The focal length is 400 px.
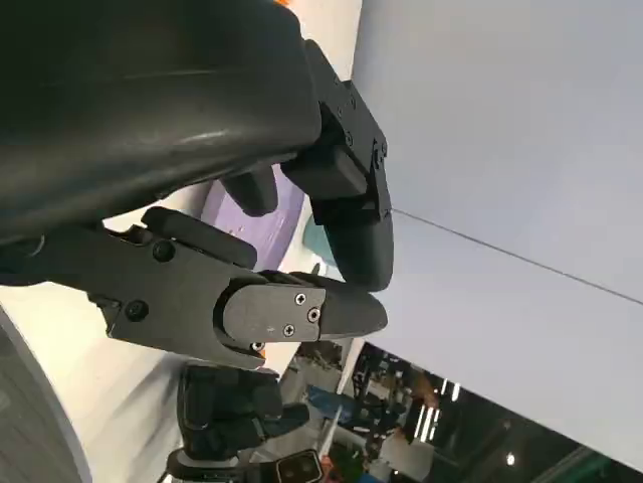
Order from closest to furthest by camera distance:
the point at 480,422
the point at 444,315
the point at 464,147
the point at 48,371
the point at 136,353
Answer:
the point at 48,371 → the point at 136,353 → the point at 464,147 → the point at 444,315 → the point at 480,422

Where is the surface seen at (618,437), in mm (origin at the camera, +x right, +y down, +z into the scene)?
(571, 381, 766)

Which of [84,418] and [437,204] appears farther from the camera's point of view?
[437,204]

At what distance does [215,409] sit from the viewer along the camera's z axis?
33.7 cm

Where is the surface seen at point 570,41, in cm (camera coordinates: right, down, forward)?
(29.0, -24.1, 46.6)

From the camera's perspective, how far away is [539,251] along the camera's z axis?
24.88 inches

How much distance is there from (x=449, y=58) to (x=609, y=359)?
0.575 metres

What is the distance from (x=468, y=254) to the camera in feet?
2.270

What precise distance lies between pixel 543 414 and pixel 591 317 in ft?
0.951

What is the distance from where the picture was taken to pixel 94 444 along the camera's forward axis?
27.9 centimetres

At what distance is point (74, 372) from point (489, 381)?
0.806m

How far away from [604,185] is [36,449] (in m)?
1.427

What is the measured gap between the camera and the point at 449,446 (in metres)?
2.925

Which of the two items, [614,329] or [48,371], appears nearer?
[48,371]

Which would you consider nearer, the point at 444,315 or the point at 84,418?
the point at 84,418

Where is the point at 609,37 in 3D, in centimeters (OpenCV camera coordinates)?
(32.4, -23.7, 44.9)

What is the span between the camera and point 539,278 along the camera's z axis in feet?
2.150

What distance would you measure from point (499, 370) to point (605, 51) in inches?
23.56

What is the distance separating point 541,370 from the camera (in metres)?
0.760

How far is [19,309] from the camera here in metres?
0.193

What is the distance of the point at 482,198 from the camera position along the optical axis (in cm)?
63.0

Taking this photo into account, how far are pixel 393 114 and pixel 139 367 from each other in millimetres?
500

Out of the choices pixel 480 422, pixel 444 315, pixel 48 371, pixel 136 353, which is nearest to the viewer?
pixel 48 371
